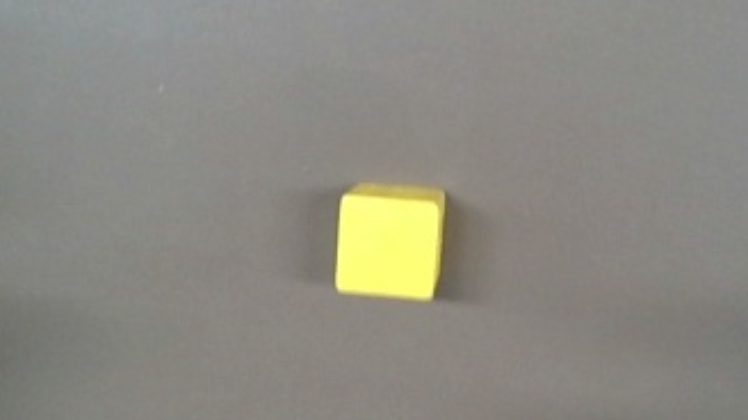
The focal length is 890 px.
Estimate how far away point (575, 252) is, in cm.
47.4
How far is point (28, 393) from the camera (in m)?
0.527
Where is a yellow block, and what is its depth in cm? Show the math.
Location: (391, 224)
Edges: (338, 236), (440, 245)
Size in pixels = √((440 - 338)² + (245 - 236)²) = 102 px
True size ≈ 5.0 cm
Distance = focal length · true size / size in pixels = 890 · 5.0 / 102 = 43.6 cm
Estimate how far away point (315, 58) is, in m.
0.473
